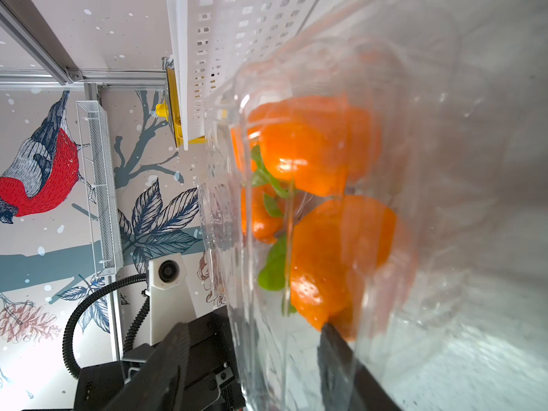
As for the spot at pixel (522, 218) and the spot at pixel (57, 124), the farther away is the spot at pixel (57, 124).
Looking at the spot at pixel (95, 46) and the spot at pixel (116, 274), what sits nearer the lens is the spot at pixel (95, 46).
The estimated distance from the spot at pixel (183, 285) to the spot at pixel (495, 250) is 23.8 cm.
